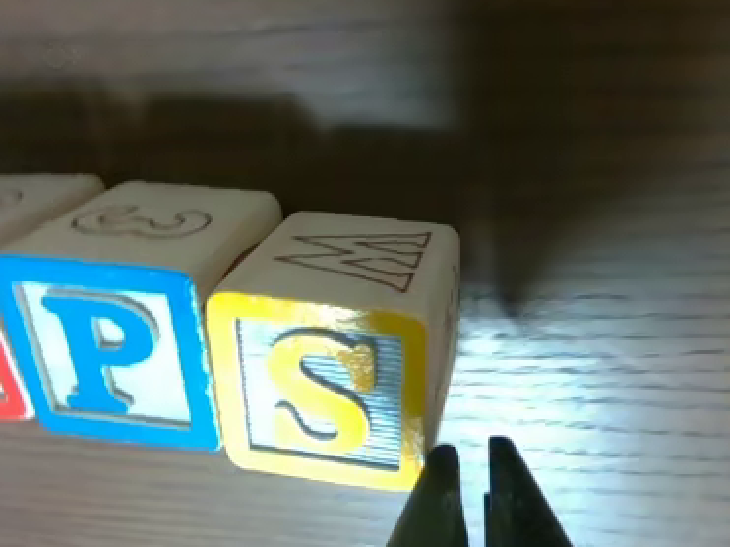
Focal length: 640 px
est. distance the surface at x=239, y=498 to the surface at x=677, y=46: 12.5 cm.
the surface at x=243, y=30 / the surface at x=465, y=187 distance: 4.2 cm.
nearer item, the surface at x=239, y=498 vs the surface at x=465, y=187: The surface at x=465, y=187.
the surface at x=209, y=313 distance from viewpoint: 8.6 cm.
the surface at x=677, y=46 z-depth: 8.4 cm.
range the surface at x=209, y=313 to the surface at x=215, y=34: 4.5 cm.
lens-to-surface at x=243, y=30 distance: 10.0 cm.
